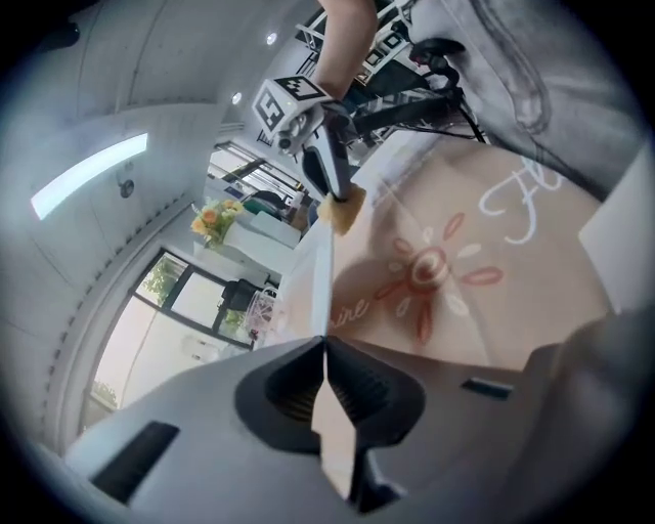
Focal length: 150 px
1. Point (298, 346) and point (289, 140): distance (m)?
0.247m
2. How far would I have to move to get from point (302, 147) to point (297, 398) in a straight line (m)?
0.278m
3. Point (289, 140) vs point (297, 398): is the first one farther from the camera? Return a boolean.
True
4. Which has the larger depth value, point (420, 264) or point (234, 261)?
Point (234, 261)
5. Which is more close to camera, point (298, 346) or point (302, 147)?
Point (298, 346)
6. is the camera less than 4.7m away from point (191, 276)
Return a boolean.
True
7. From point (234, 261), how far is point (191, 276) (m)?
1.015m
